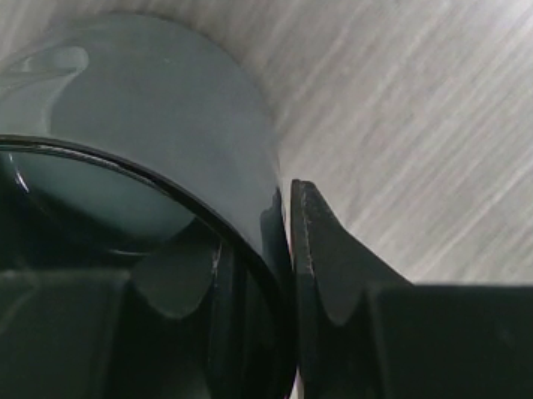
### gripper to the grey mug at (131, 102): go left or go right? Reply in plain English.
To grasp the grey mug at (131, 102), the jaws have to slide left.

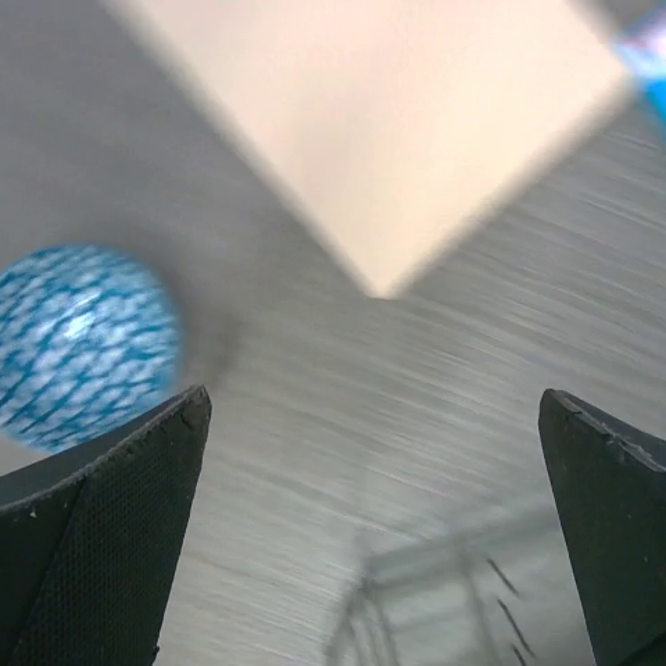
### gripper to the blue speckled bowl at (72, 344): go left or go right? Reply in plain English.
To grasp the blue speckled bowl at (72, 344), the jaws have to slide left.

